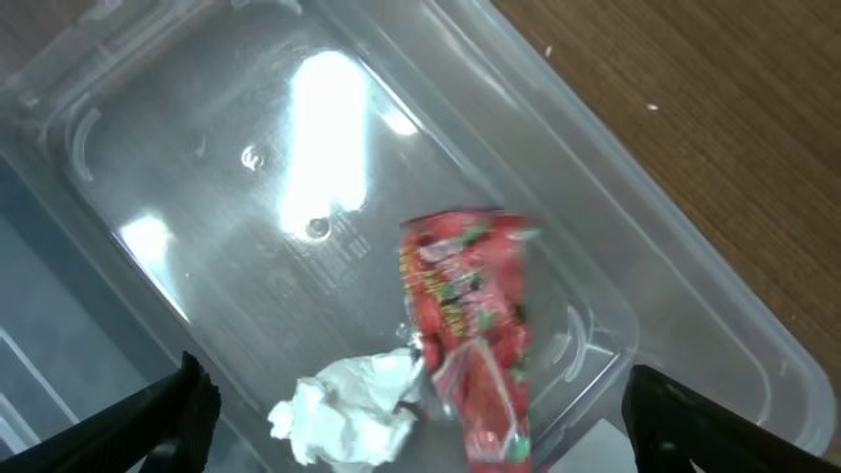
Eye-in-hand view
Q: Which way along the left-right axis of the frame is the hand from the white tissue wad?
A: right
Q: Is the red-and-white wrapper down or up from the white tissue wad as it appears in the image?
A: up
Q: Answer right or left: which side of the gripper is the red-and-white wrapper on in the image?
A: right
